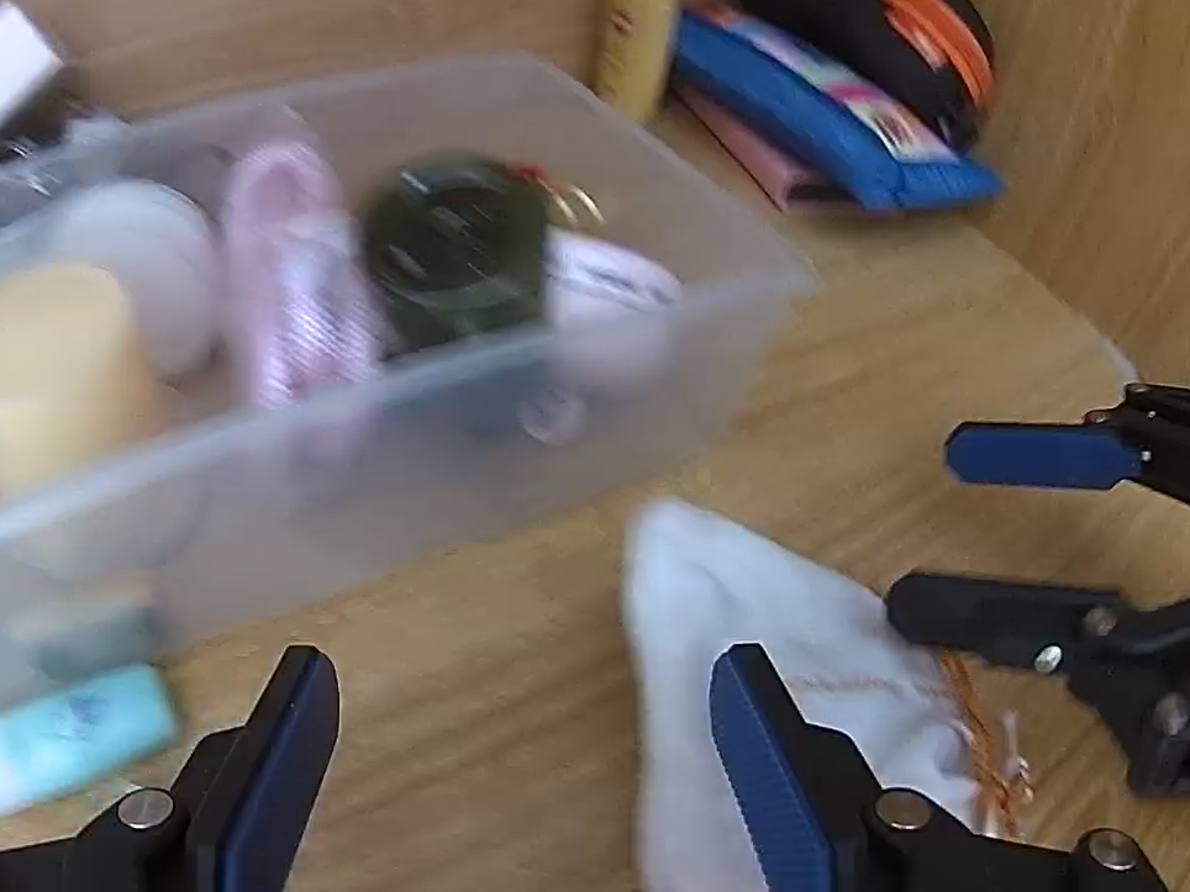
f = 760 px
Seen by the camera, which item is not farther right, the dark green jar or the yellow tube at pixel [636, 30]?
the dark green jar
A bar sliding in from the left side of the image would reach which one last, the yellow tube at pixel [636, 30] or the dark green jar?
the yellow tube
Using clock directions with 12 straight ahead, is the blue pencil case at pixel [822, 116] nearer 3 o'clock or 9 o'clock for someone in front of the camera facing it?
9 o'clock
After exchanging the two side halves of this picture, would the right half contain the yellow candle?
yes
